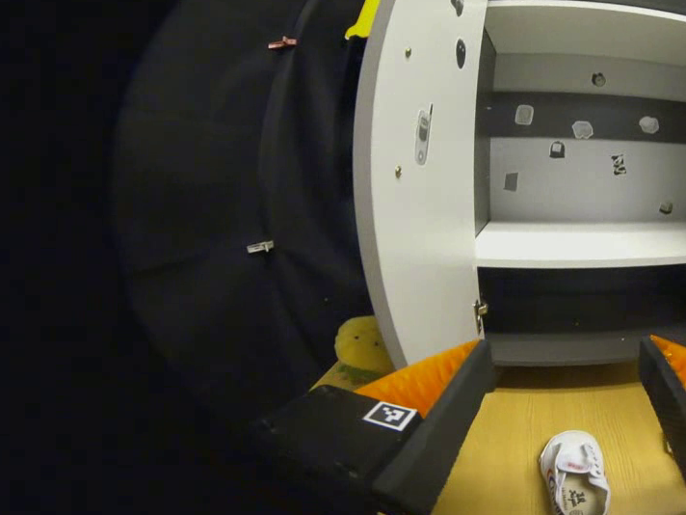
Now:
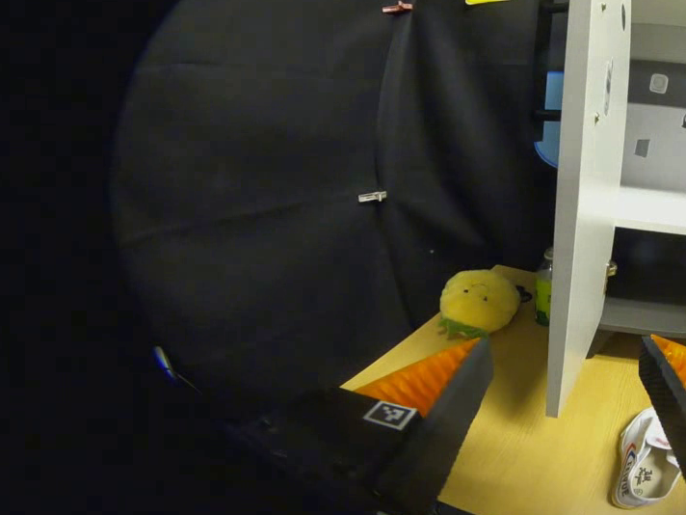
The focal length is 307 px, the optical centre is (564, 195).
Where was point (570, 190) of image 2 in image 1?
[371, 248]
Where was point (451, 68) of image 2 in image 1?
[326, 109]
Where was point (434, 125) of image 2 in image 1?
[311, 169]
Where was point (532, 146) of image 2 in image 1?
hidden
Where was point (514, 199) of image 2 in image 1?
hidden
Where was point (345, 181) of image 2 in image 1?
[233, 231]
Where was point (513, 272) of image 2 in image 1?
hidden
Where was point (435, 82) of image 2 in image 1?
[312, 124]
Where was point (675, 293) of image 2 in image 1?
[561, 324]
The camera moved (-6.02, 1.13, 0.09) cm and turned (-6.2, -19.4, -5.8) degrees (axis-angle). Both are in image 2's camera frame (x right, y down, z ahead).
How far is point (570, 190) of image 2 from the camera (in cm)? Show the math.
In image 1: (371, 248)
Lens distortion: too large to triangulate
Estimated depth ≈ 18.0 cm
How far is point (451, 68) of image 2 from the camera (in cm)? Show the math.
In image 1: (326, 109)
Lens distortion: too large to triangulate
Estimated depth ≈ 77.2 cm
